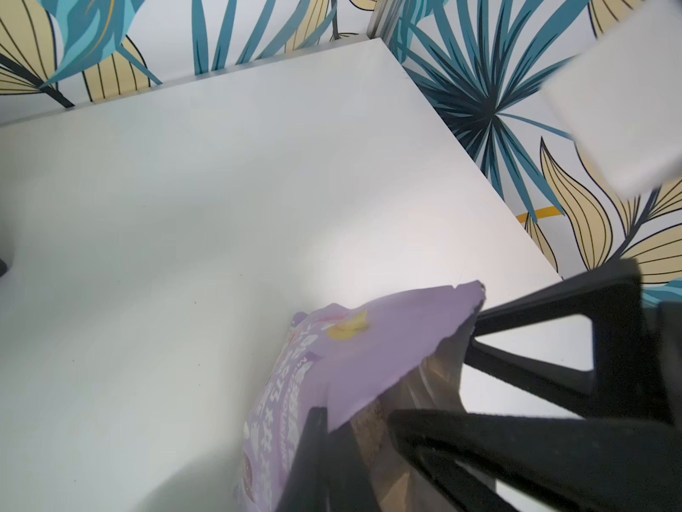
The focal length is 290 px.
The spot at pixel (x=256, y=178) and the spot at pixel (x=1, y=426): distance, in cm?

Straight line: 32.4 centimeters.

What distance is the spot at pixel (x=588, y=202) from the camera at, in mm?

Roughly 448 millimeters from the viewpoint.

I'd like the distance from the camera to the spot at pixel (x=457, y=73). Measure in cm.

Depth: 51.5 centimeters.

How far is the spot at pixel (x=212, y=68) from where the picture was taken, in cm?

Roughly 43.1 centimeters.

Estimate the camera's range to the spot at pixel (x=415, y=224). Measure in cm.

The camera is 42.9 centimeters from the spot at pixel (x=415, y=224).

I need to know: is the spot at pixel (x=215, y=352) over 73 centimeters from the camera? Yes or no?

no

